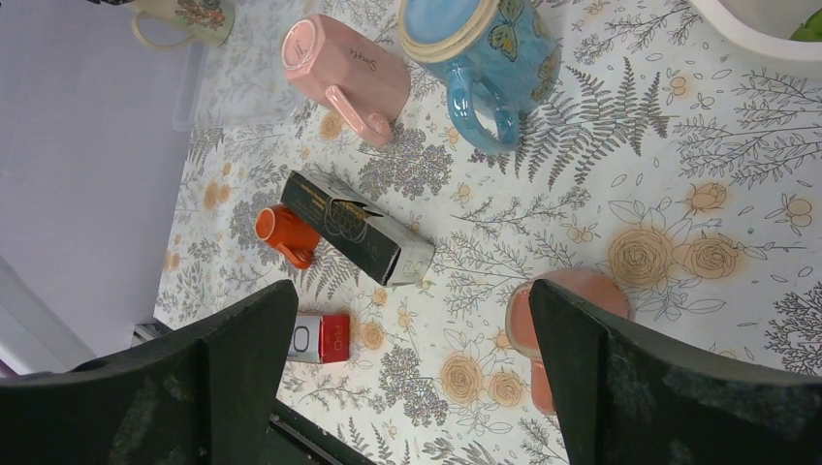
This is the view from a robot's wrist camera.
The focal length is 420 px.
> Would denying that the pink mug at [343, 72] is to the left of the blue mug at [481, 41] be a mistake?
yes
> If the pink mug at [343, 72] and the blue mug at [481, 41] are sorted by x with reverse=False, which ends up last, the blue mug at [481, 41] or the pink mug at [343, 72]?
the blue mug
